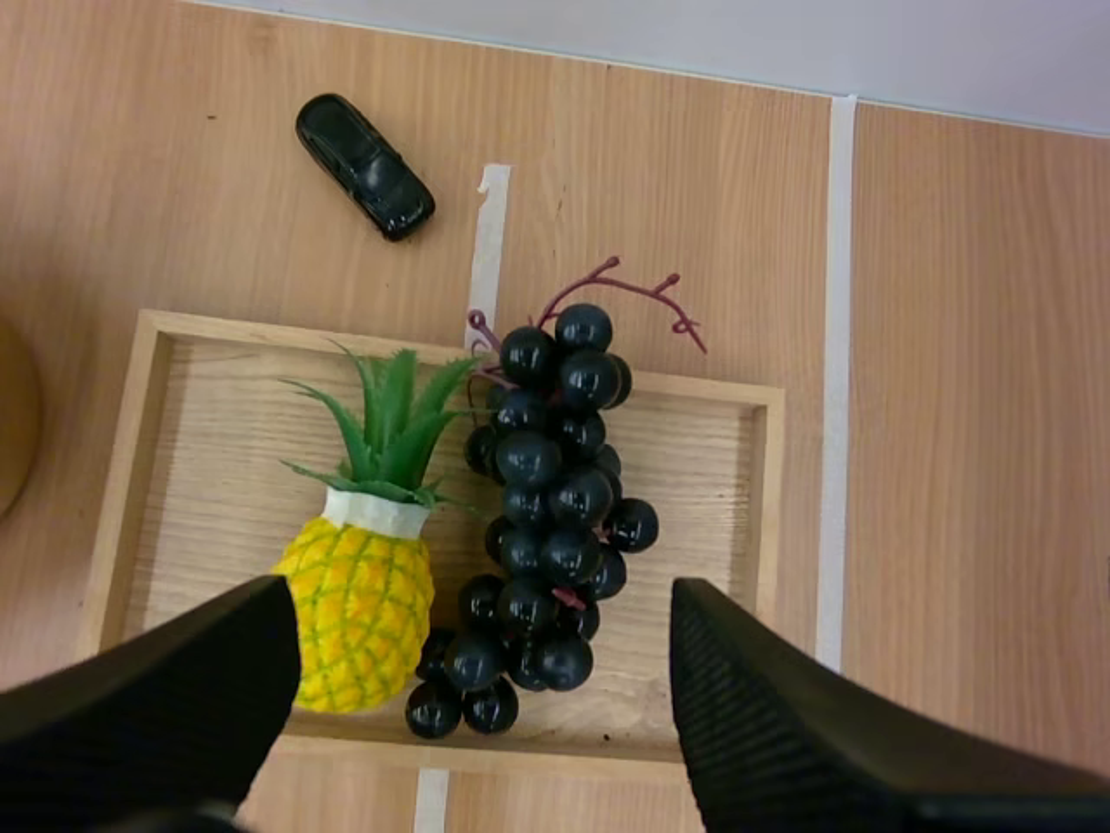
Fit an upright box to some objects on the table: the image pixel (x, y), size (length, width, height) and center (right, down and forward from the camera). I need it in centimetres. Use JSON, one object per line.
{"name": "black toy car", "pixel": [373, 174], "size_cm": [6.7, 2.6, 2.2], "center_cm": [-8.1, -10.6, 29.1]}

